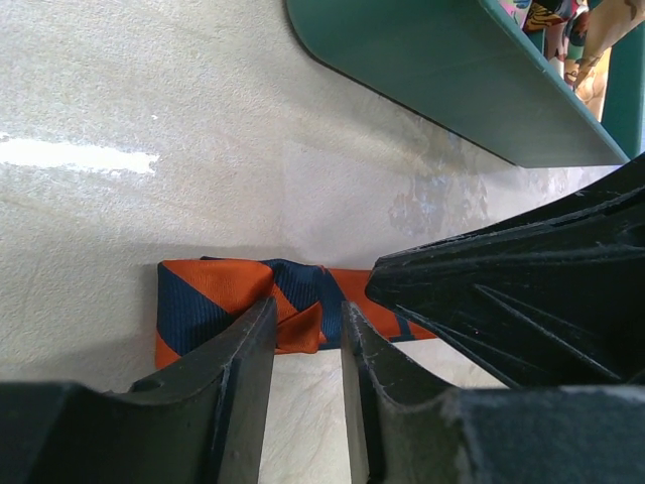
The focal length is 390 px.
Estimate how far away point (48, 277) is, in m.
0.112
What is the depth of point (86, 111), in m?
0.117
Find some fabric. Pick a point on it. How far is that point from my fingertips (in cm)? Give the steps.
Where the fingertips would meet: at (307, 310), depth ≈ 14.8 cm
Fabric: at (205, 292), depth ≈ 13.4 cm
Ahead = object depth - fingertip depth = 13.4 - 14.8 = -1.4 cm
Right of the fingertips ≈ -3.4 cm
Down from the fingertips ≈ -0.8 cm
Straight-line distance = sqrt(ahead^2 + right^2 + down^2) = sqrt((-1.4)^2 + (-3.4)^2 + (-0.8)^2) = 3.8 cm
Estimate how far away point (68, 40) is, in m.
0.113
